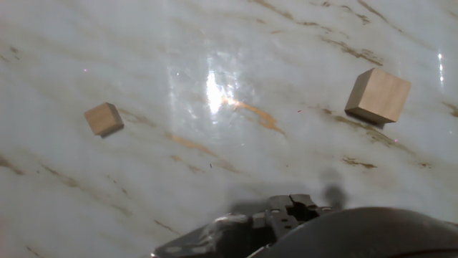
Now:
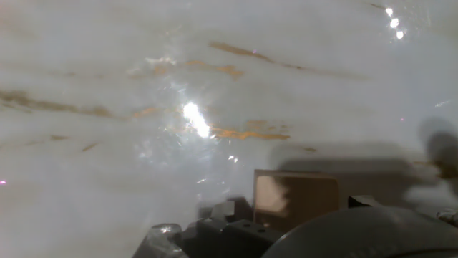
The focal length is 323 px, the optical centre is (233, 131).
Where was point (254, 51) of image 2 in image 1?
[379, 13]
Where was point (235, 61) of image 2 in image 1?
[367, 15]
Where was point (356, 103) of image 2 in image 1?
[423, 60]
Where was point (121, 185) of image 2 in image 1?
[284, 58]
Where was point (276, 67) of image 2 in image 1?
[388, 25]
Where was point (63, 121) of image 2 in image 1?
[265, 13]
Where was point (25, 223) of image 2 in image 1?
[227, 59]
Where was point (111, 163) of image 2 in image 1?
[283, 44]
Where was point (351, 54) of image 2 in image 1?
[429, 34]
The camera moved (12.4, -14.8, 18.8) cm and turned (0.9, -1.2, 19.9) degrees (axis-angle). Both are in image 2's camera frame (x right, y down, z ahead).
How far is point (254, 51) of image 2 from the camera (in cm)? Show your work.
In image 1: (379, 13)
Lens distortion: small
With the camera's turn undone = (379, 13) rotated by (-0.9, 1.2, -19.9) degrees = (338, -26)
Shift in x = 338 - 254 = 84 px
Pixels from centre = 338 - 233 = 105 px
Depth = (focal length * move right - pixels from centre * move ahead) / shift = (323 * 12.4 - 105 * 18.8) / 84 = (4005.2 - 1974) / 84 = 2031.2 / 84 = 24.2 cm
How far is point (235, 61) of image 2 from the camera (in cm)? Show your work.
In image 1: (367, 15)
Lens distortion: small
With the camera's turn undone = (367, 15) rotated by (-0.9, 1.2, -19.9) degrees = (327, -20)
Shift in x = 327 - 235 = 92 px
Pixels from centre = 327 - 233 = 94 px
Depth = (focal length * move right - pixels from centre * move ahead) / shift = (323 * 12.4 - 94 * 18.8) / 92 = (4005.2 - 1767.2) / 92 = 2238 / 92 = 24.3 cm
